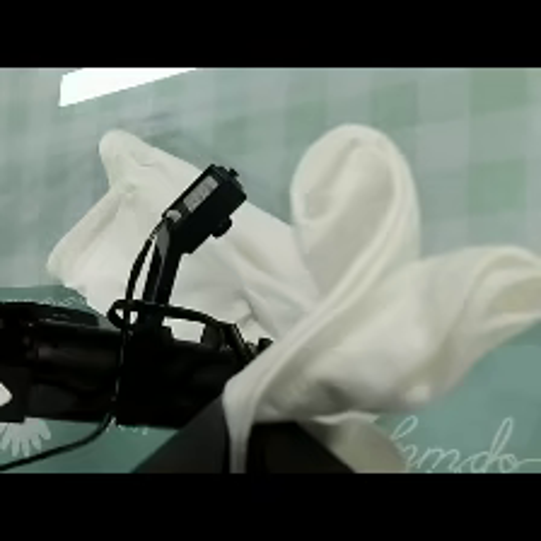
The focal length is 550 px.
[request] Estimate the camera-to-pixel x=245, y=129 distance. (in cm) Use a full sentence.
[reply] Relative to the camera, pixel x=245, y=129 sits at a depth of 53.6 cm.
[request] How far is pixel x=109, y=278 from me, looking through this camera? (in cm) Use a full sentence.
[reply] Measured from the camera, pixel x=109, y=278 is 57.8 cm away.
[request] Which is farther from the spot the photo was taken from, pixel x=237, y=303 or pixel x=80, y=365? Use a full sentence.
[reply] Of pixel x=237, y=303 and pixel x=80, y=365, the more remote from the camera is pixel x=237, y=303.
